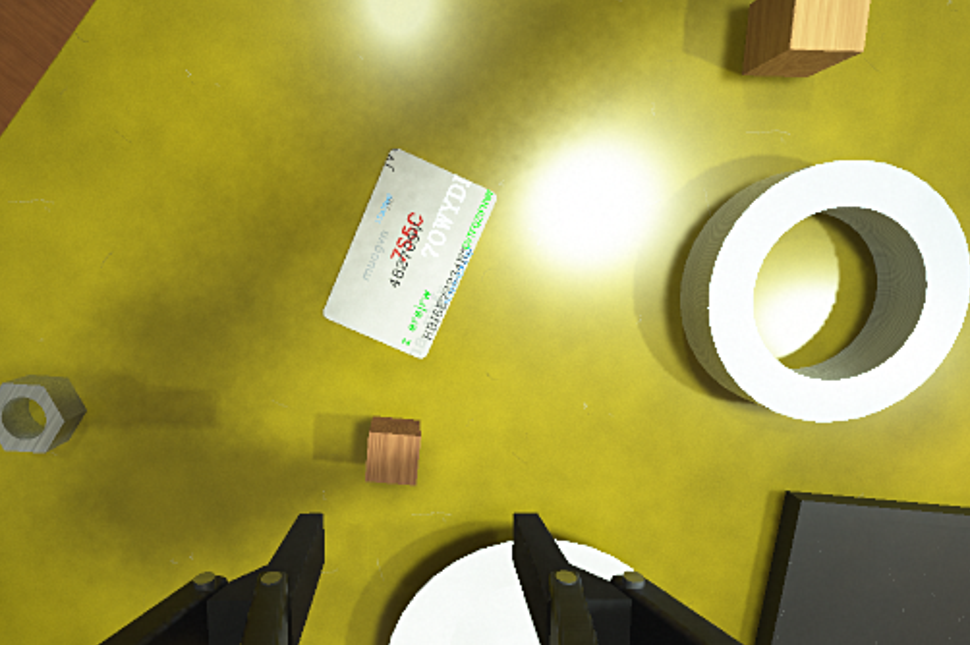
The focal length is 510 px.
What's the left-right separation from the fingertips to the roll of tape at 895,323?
21.8 cm to the right
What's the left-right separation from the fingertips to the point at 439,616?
1.1 cm to the right
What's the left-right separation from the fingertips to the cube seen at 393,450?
1.1 cm to the left
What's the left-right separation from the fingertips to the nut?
19.0 cm to the left
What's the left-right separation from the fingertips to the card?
0.4 cm to the left
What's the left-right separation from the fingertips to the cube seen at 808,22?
15.4 cm to the right
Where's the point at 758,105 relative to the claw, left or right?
right
